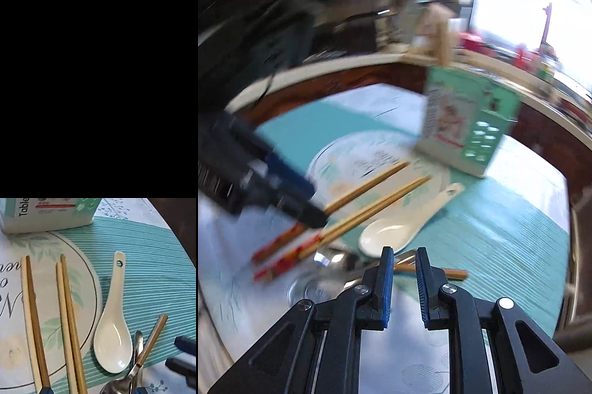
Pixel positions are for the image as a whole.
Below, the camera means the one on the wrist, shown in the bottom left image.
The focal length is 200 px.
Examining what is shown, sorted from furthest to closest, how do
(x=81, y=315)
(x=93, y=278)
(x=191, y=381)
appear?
(x=93, y=278) → (x=81, y=315) → (x=191, y=381)

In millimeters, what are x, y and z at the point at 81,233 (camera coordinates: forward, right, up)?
(260, -21, 85)

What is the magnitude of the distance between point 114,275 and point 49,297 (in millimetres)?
69

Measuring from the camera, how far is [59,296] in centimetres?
19.5

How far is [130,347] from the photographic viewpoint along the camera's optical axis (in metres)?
0.188

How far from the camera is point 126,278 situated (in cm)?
24.7

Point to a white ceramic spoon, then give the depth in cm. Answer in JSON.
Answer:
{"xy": [112, 330], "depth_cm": 18.9}

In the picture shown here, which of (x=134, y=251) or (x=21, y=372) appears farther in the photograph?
(x=134, y=251)

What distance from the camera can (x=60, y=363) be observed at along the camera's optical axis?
0.533 ft

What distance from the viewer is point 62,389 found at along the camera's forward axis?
5.95 inches

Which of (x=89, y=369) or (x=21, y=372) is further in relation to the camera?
(x=89, y=369)

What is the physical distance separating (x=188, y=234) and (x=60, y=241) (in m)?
0.602

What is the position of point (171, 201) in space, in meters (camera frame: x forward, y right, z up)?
(0.700, 0.291, 0.399)

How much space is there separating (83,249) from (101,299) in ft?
0.240

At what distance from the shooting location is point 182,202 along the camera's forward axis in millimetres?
658

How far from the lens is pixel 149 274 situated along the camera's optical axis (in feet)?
0.883

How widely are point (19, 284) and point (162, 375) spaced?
18.0 centimetres

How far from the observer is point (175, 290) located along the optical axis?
279 millimetres
